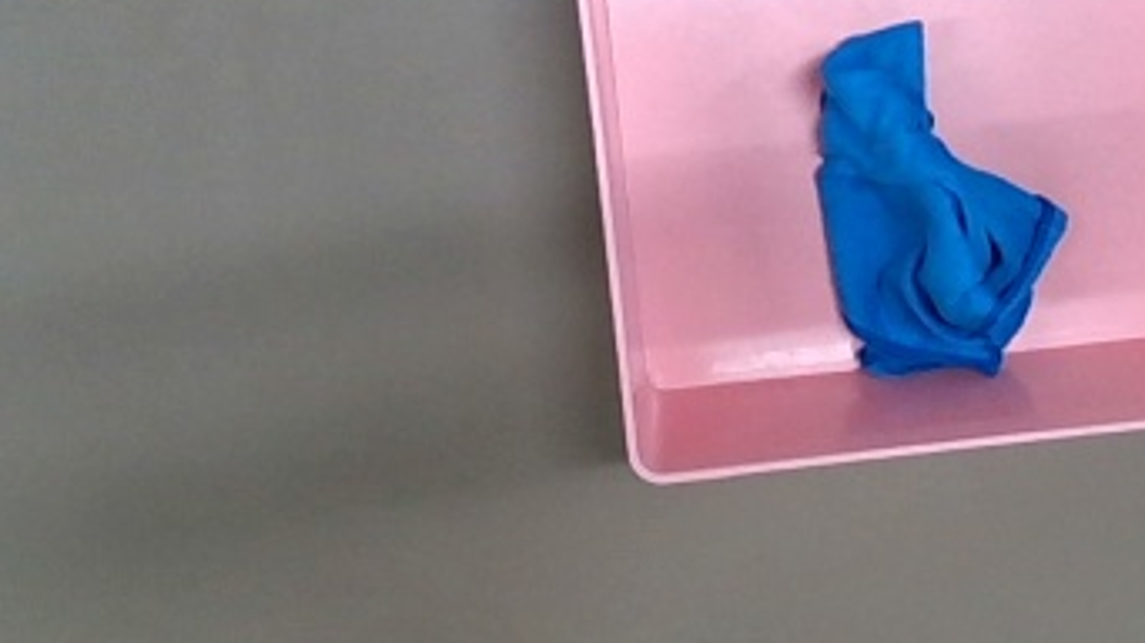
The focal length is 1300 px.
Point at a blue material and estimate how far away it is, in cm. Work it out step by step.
Location: (939, 242)
Edges: (910, 26), (971, 365)
Span in pixels = sqrt((971 - 910)^2 + (365 - 26)^2) = 344 px
Real span: about 16.1 cm
Depth = focal length * real span / span in pixels = 1300 * 16.1 / 344 = 60.8 cm
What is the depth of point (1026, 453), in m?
0.649
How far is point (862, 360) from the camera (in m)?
0.638
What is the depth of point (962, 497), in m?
0.652
